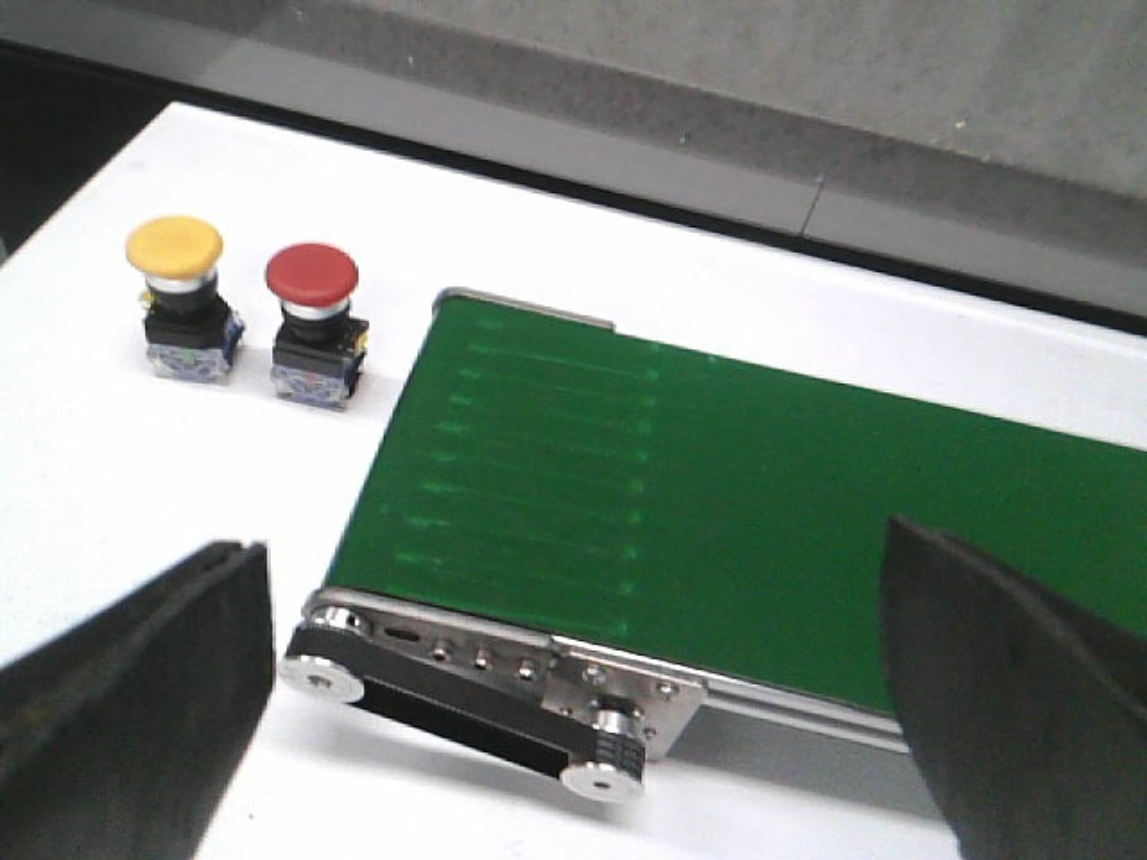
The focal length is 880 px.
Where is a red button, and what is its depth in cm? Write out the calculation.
Location: (314, 276)
Opposite edges: (266, 275), (357, 275)
Size in pixels = 357 - 266 = 91 px
Real size: about 3.7 cm
Distance = focal length * real size / size in pixels = 880 * 3.7 / 91 = 35.8 cm
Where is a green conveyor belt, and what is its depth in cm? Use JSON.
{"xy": [717, 486], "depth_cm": 33.8}
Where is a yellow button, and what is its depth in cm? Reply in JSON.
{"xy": [172, 251], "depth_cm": 37.6}
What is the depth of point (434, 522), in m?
0.309
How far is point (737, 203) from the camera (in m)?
0.553
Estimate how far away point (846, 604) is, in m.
0.310
